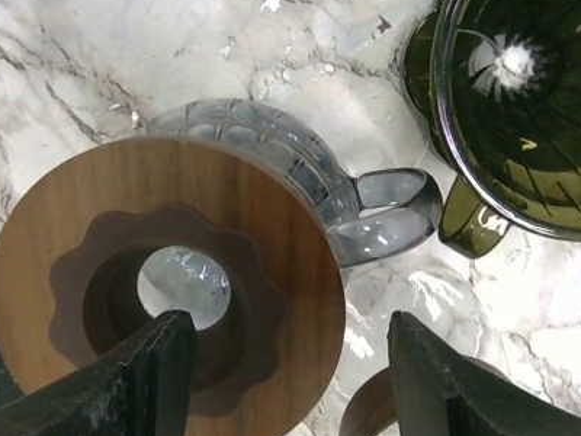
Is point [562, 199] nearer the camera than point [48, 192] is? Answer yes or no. No.
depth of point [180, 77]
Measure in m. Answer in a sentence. The estimated depth of point [180, 77] from the camera is 0.248 metres.
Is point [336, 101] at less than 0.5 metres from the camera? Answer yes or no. Yes.
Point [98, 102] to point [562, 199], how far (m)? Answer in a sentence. Point [98, 102] and point [562, 199] are 0.191 metres apart.
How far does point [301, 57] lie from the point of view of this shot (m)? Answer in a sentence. The camera is separated from point [301, 57] by 0.245 metres.
